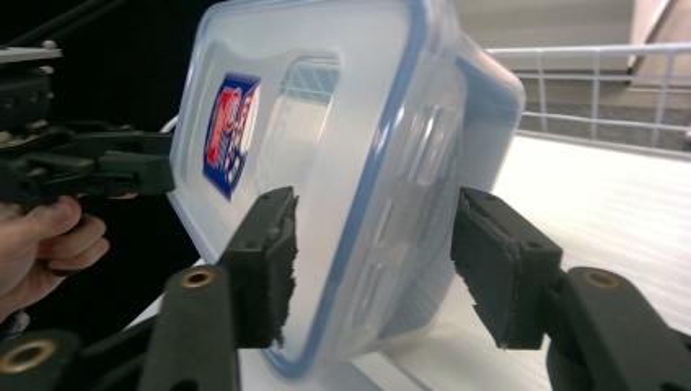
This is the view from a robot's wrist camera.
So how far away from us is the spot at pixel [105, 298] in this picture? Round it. 118 cm.
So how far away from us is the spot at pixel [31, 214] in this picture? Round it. 22 cm.
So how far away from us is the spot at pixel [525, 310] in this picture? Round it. 7 cm.
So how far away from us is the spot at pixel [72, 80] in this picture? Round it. 93 cm.
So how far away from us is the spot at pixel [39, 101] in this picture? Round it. 24 cm.
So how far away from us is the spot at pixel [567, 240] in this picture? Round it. 36 cm.
